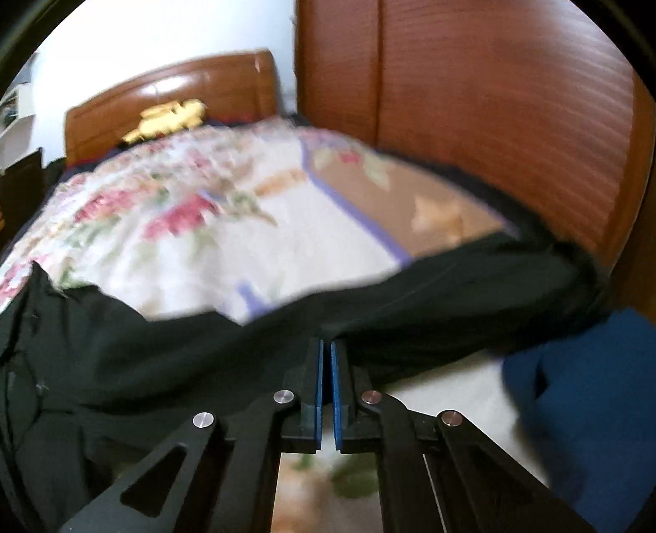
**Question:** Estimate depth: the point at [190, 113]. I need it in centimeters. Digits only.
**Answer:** 103.3

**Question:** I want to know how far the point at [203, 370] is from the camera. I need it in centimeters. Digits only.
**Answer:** 13.2

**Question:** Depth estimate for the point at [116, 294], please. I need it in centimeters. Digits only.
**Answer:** 18.7

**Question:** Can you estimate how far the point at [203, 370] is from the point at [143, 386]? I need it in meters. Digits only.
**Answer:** 0.047

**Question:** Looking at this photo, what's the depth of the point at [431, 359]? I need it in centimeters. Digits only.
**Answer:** 12.3

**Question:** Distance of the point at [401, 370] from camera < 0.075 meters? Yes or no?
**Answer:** no

